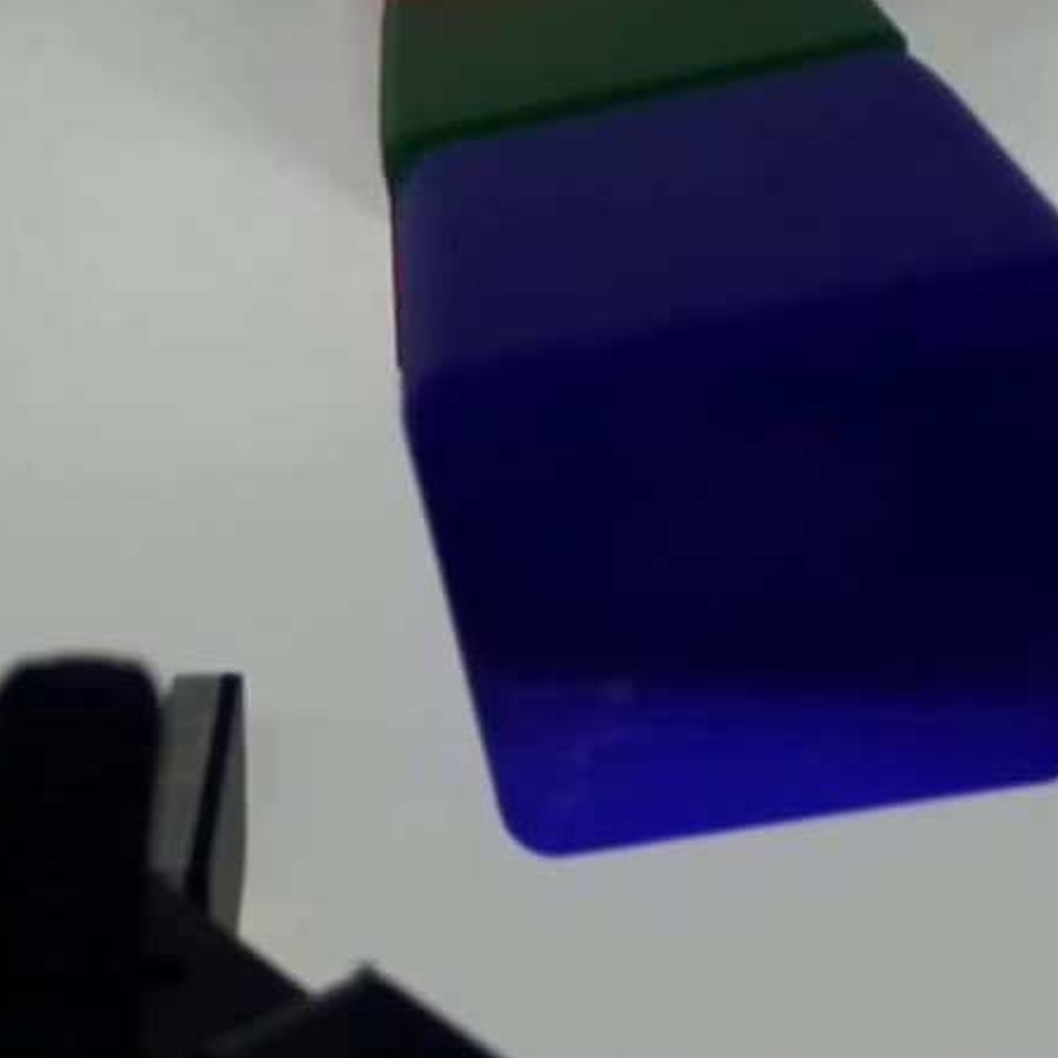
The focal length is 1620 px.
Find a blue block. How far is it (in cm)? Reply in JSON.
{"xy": [749, 285], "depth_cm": 12.0}
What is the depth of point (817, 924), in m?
0.363
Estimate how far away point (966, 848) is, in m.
0.350
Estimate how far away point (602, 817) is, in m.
0.140
